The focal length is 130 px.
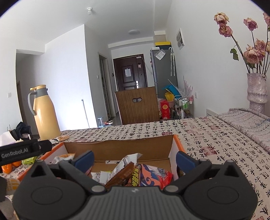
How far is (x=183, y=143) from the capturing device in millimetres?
388

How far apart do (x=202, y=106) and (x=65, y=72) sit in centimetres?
300.8

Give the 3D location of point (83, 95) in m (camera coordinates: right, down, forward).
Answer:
(-1.191, -0.632, 2.688)

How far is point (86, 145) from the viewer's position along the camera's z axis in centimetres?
33.4

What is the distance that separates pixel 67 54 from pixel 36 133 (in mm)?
2636

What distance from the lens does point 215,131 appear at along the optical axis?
421 millimetres

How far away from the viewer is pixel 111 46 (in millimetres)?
4019

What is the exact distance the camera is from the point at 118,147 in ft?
1.055

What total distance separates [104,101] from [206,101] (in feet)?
9.082

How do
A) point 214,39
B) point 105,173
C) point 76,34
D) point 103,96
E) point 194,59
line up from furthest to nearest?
point 103,96
point 76,34
point 194,59
point 214,39
point 105,173

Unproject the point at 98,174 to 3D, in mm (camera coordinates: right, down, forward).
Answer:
(-71, 102, 222)

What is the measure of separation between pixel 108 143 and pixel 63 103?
3.067 m

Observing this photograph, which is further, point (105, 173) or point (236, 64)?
point (236, 64)

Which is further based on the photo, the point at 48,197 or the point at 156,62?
the point at 156,62

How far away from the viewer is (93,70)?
2.831 m

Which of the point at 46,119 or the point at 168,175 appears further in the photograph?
the point at 46,119

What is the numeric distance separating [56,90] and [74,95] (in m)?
0.590

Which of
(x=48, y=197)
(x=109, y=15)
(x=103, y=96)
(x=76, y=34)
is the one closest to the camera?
(x=48, y=197)

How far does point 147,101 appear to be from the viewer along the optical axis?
1.199 meters

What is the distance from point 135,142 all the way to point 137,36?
448.7 centimetres

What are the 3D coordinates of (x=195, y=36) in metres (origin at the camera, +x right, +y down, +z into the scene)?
(0.784, -1.125, 1.241)

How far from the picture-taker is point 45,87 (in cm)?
56.5

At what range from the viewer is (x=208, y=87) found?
125.9 cm
